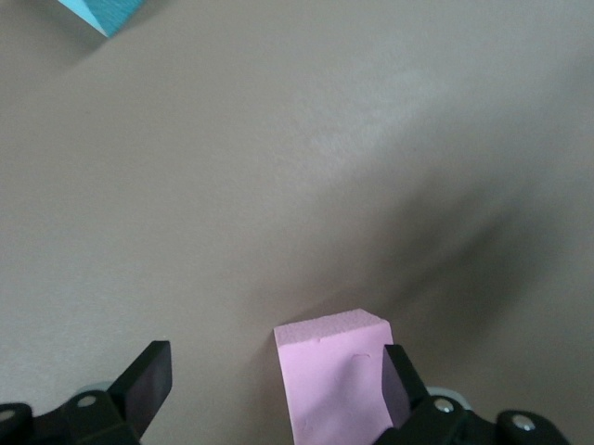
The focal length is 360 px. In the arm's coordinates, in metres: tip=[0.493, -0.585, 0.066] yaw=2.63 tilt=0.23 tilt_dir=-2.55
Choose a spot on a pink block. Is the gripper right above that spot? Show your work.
Pink block: pixel (329, 354)
Going straight down, the gripper lands at: (276, 354)
Offset right in the image ≈ 0.026 m
Offset up in the image ≈ -0.001 m
Image right, in the arm's axes = (cos(yaw), sin(yaw)) = (cos(2.63), sin(2.63)) = (-0.872, 0.490)
Image up, in the arm's axes = (-sin(yaw), cos(yaw)) = (-0.490, -0.872)
Move = offset right × image right + offset up × image up = 0.026 × (-0.872, 0.490) + (-0.001) × (-0.490, -0.872) = (-0.022, 0.014) m
Goal = tip + move = (0.493, -0.585) + (-0.022, 0.014) = (0.471, -0.571) m
Length of the move = √((-0.022)² + 0.014²) = 0.026 m
Lined up (within 0.02 m)? 0.026 ≥ 0.02, so no
